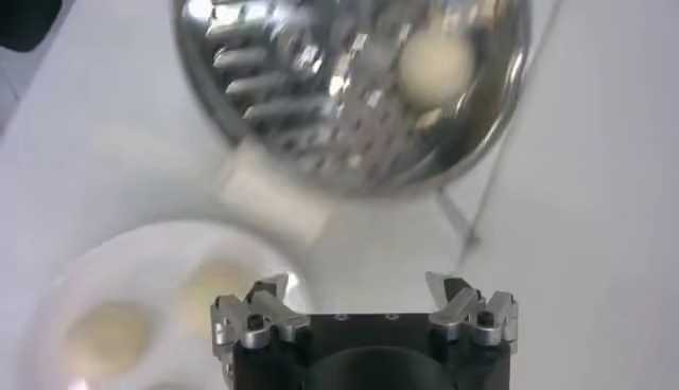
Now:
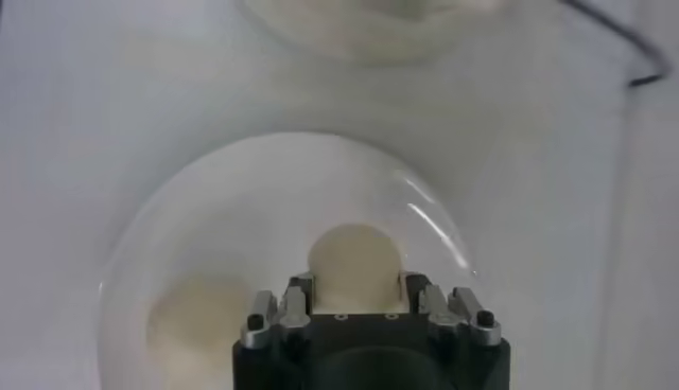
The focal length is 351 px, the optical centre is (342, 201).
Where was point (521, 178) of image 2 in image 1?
[349, 297]
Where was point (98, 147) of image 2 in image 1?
[58, 201]
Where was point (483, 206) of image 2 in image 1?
[317, 308]
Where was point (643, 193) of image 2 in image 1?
hidden
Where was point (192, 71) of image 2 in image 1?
[146, 169]
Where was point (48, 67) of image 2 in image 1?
[44, 139]
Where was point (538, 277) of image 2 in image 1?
hidden
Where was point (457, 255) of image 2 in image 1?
hidden
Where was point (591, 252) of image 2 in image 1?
hidden
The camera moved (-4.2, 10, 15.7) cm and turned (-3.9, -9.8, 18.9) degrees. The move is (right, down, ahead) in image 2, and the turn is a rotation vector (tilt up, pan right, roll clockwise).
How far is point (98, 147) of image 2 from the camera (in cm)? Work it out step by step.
Match in image 1: (58, 201)
Lens distortion: small
With the camera's turn undone = (58, 201) rotated by (3.9, 9.8, -18.9) degrees = (156, 251)
Parallax in y = 251 - 147 = 104 px
Pixels from centre = 251 - 201 = 50 px
Depth = (focal length * move down - pixels from centre * move ahead) / parallax = (351 * 10 - 50 * 15.7) / 104 = (3510 - 785) / 104 = 2725 / 104 = 26.2 cm
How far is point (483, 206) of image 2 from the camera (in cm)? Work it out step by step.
Match in image 1: (317, 308)
Lens distortion: small
With the camera's turn undone = (317, 308) rotated by (3.9, 9.8, -18.9) degrees = (408, 276)
Parallax in x = 408 - 483 = -75 px
Pixels from centre = 408 - 342 = 66 px
Depth = (focal length * move right - pixels from centre * move ahead) / parallax = (351 * (-4.2) - 66 * 15.7) / (-75) = (-1474.2 - 1036.2) / (-75) = -2510.4 / (-75) = 33.5 cm
